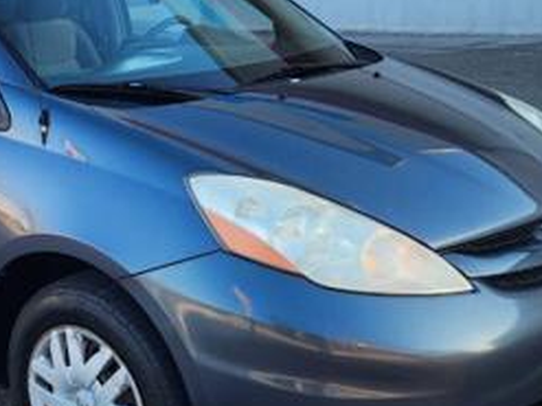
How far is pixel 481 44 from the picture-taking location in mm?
12044

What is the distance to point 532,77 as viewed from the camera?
31.6ft

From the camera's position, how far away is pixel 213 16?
368 centimetres

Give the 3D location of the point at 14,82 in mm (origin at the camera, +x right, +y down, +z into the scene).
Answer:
(-741, -351, 2867)

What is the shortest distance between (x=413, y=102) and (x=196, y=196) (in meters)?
1.05

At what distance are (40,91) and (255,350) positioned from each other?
3.35 feet

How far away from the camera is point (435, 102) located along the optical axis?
11.0 feet

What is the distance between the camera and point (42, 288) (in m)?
2.82

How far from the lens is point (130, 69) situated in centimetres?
315

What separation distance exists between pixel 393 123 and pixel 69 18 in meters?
1.08

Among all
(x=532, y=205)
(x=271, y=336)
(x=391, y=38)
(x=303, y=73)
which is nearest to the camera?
(x=271, y=336)

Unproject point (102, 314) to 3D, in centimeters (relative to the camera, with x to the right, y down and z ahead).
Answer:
(-44, 29, 259)

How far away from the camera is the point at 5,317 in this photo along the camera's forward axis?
3006 mm

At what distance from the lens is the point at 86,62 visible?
309 cm

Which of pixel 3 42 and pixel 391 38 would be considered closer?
pixel 3 42

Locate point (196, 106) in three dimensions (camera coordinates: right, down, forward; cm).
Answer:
(-21, -27, 287)

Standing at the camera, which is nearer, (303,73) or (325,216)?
(325,216)

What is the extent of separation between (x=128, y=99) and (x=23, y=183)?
0.39m

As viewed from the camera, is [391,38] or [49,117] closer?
[49,117]

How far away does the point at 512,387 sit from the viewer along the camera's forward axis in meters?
2.49

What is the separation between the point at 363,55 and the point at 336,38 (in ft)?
0.59

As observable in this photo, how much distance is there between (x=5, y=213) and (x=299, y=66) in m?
1.21

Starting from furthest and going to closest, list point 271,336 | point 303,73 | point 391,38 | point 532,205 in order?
point 391,38, point 303,73, point 532,205, point 271,336
